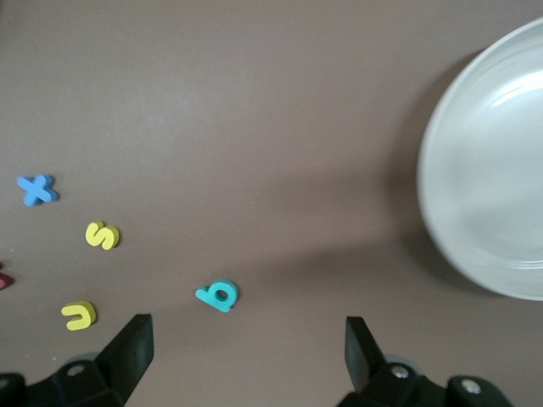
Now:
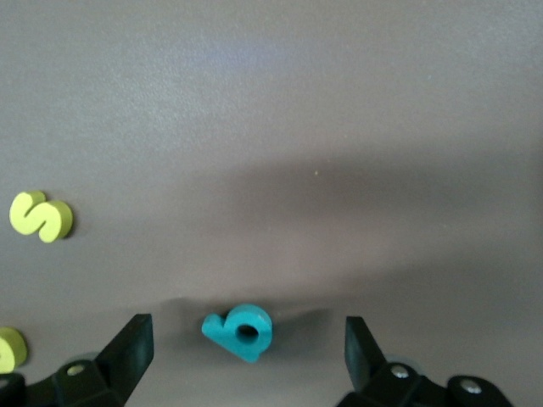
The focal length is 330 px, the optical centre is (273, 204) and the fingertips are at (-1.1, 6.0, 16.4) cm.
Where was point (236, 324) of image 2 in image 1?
[215, 290]
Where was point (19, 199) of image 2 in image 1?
[91, 227]
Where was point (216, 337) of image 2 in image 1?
[203, 297]
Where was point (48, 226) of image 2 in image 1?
[107, 241]
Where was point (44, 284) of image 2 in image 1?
[104, 274]
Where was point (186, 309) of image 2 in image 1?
[186, 283]
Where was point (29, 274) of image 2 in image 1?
[96, 268]
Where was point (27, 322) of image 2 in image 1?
[95, 297]
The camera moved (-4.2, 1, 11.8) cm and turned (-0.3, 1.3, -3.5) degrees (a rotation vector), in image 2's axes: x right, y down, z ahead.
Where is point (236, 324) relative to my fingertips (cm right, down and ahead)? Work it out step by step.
Match in image 1: (215, 290)
Lens distortion: small
With the camera's turn undone = (215, 290) rotated by (0.3, -1.3, 3.5) degrees = (202, 285)
Shift in y = 285 − 324 = -39 px
Pixels from centre = 285 − 204 = 81 px
Depth = (focal length × move down − pixels from centre × move ahead) ÷ shift = (330 × 1 − 81 × 11.8) ÷ (-39) = (330 − 955.8) ÷ (-39) = -625.8 ÷ (-39) = 16.0 cm
Right of the camera = (x − centre x) × depth ÷ focal length = (236 − 273) × 16.0 ÷ 330 = -1.8 cm
Down from the camera = (y − centre y) × depth ÷ focal length = (324 − 204) × 16.0 ÷ 330 = 5.8 cm
Offset = (right, down, depth) − fingertips = (-1.8, 5.8, 16.0) − (-1.1, 6.0, 16.4) = (-0.7, -0.2, -0.4) cm
Is that point where the fingertips would close? yes
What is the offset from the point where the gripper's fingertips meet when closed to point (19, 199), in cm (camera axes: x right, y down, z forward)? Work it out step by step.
Match in image 1: (91, 227)
Lens distortion: small
With the camera's turn undone = (91, 227) rotated by (0.3, -1.3, 3.5) degrees = (80, 214)
Shift in x = 80 − 19 = 61 px
Pixels from centre = 80 − 273 = -193 px
Depth = (focal length × move right − pixels from centre × move ahead) ÷ shift = (330 × (-4.2) − (-193) × 11.8) ÷ 61 = (-1386 − (-2277.4)) ÷ 61 = 891.4 ÷ 61 = 14.6 cm
Right of the camera ≈ -11.4 cm
Down from the camera ≈ -0.2 cm
Offset = (right, down, depth) − fingertips = (-11.4, -0.2, 14.6) − (-1.1, 6.0, 16.4) = (-10.3, -6.2, -1.8) cm
Is that point where the fingertips would close? no
